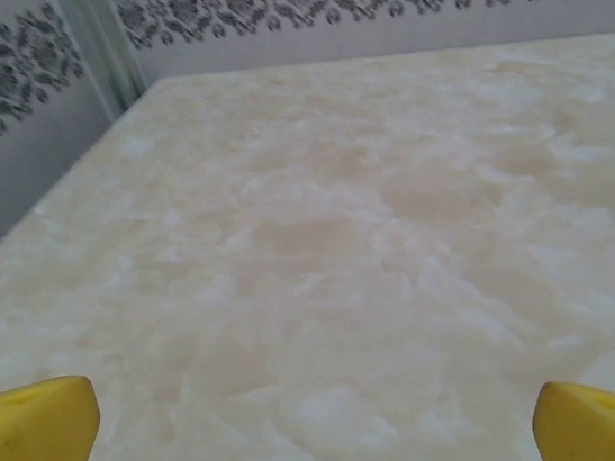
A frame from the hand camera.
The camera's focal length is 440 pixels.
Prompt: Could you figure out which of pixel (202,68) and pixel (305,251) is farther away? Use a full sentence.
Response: Seen from the camera, of pixel (202,68) and pixel (305,251) the further one is pixel (202,68).

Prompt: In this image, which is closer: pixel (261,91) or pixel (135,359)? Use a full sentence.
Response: Weighing pixel (261,91) against pixel (135,359) for camera distance, the nearer is pixel (135,359).

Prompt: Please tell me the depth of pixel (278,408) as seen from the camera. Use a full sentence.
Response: The camera is separated from pixel (278,408) by 17.8 centimeters.

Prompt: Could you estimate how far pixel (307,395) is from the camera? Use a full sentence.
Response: By my estimate, pixel (307,395) is 18.1 centimeters from the camera.

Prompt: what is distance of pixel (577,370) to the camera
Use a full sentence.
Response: Pixel (577,370) has a depth from the camera of 16.9 centimeters.

